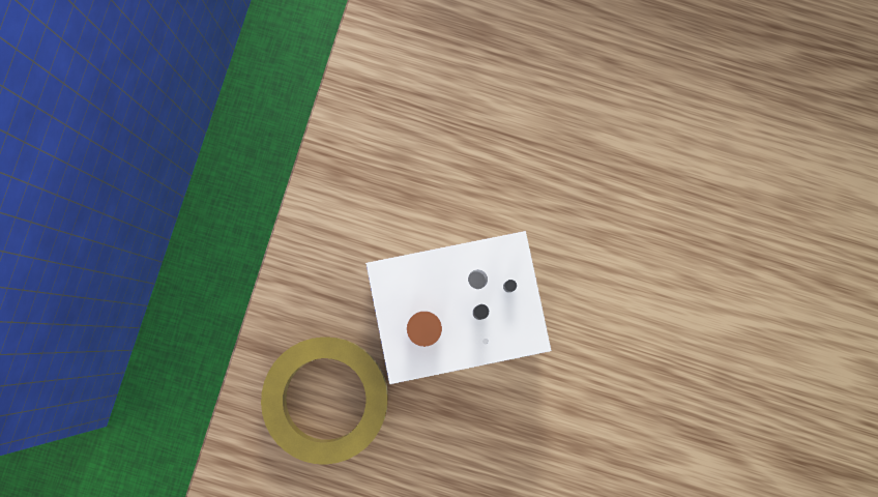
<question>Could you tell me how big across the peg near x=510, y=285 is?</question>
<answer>10 mm</answer>
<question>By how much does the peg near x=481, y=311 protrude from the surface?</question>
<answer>27 mm</answer>
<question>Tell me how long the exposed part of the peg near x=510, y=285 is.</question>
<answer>16 mm</answer>
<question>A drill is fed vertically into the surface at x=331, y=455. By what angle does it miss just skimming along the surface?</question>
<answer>90°</answer>
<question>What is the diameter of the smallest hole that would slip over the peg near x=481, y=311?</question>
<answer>13 mm</answer>
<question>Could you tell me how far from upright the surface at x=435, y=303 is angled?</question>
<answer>90°</answer>
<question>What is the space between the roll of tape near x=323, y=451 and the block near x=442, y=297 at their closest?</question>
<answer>6 mm</answer>
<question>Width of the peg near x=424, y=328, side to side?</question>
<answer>30 mm</answer>
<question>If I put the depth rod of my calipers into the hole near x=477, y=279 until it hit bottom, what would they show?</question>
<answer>26 mm</answer>
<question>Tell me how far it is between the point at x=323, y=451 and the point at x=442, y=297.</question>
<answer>182 mm</answer>
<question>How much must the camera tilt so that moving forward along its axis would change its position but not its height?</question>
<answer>84°</answer>
